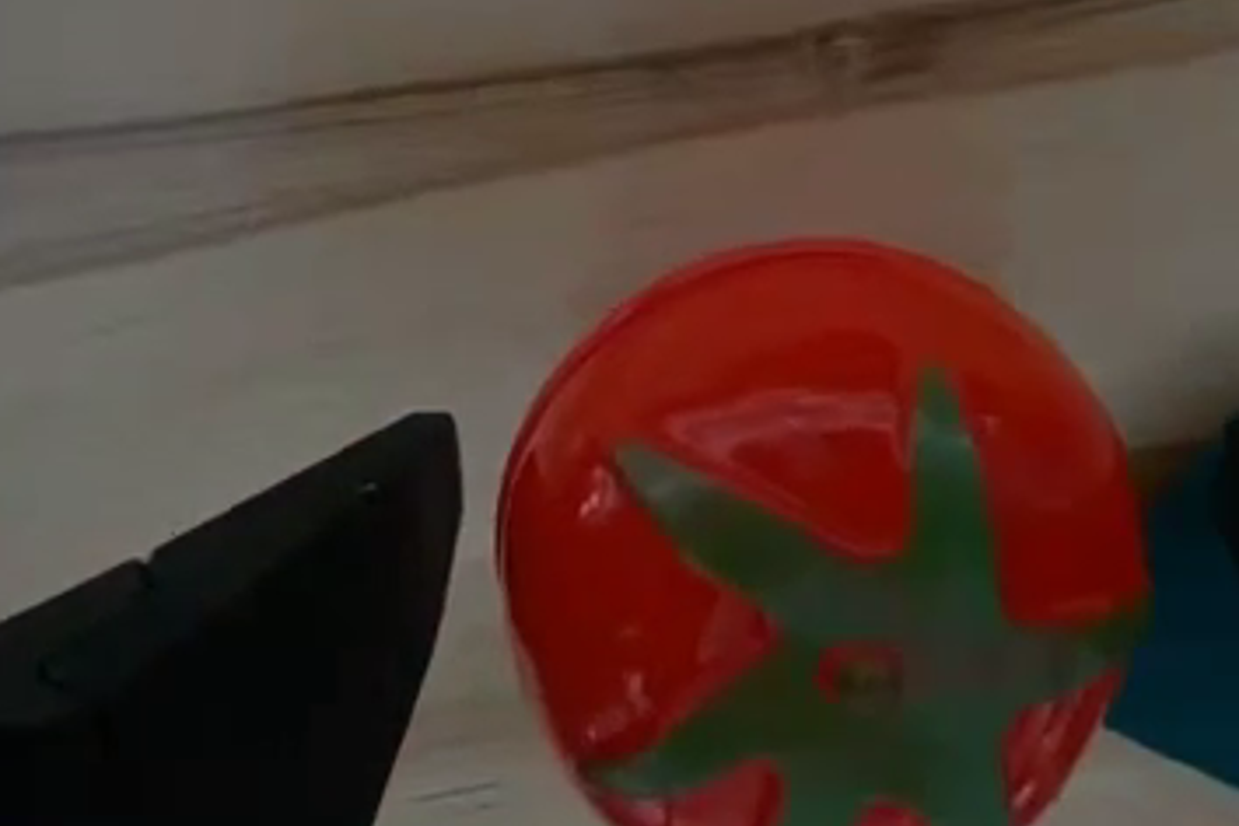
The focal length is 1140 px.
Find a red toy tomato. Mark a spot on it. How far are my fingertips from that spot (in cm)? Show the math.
Where the fingertips would meet: pixel (847, 478), depth ≈ 11.0 cm
Red toy tomato: pixel (824, 565), depth ≈ 7.9 cm
Forward = object depth − fingertip depth = 7.9 − 11.0 = -3.1 cm
Right of the fingertips ≈ -0.4 cm
Down from the fingertips ≈ 0.1 cm
Straight-line distance = √(forward² + right² + down²) = √((-3.1)² + (-0.4)² + 0.1²) = 3.1 cm
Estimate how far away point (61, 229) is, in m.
0.118
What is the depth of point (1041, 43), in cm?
11.2
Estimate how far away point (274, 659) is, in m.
0.072
